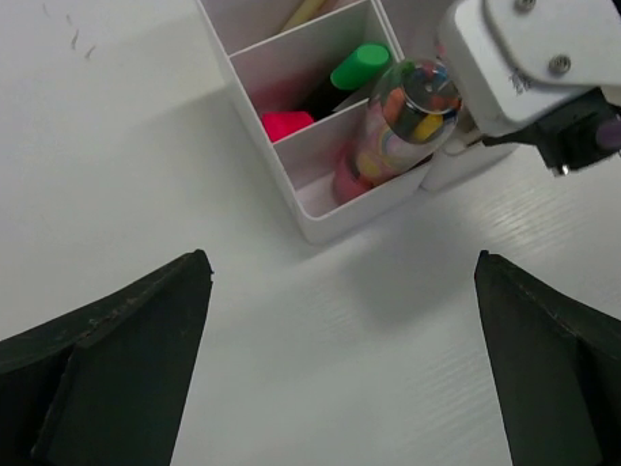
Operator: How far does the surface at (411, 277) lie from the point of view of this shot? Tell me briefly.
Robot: 0.377 metres, roughly.
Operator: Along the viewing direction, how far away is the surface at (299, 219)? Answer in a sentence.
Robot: It's about 0.347 metres away.
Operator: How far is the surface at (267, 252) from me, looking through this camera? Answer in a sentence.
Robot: It's about 0.384 metres away.
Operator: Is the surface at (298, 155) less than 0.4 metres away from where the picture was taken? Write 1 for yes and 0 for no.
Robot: 1
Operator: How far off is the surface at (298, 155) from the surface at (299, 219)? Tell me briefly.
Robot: Straight line: 0.041 metres.
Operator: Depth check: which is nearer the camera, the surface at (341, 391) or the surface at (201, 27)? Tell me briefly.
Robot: The surface at (341, 391), I think.
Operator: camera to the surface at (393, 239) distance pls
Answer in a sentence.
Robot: The camera is 0.384 metres from the surface at (393, 239).
